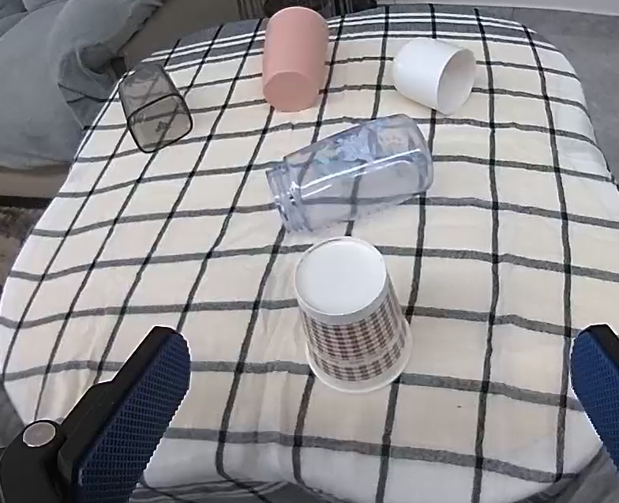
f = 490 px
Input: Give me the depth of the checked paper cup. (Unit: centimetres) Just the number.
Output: 26.1
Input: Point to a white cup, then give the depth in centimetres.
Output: (434, 73), 42.1 cm
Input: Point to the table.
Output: (167, 252)
